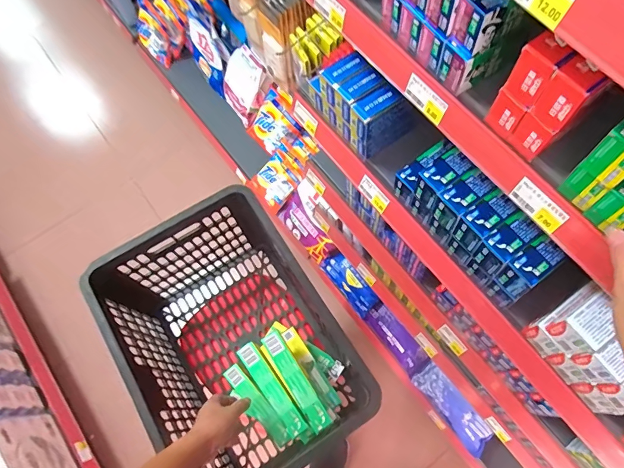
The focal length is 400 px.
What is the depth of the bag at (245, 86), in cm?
136.7
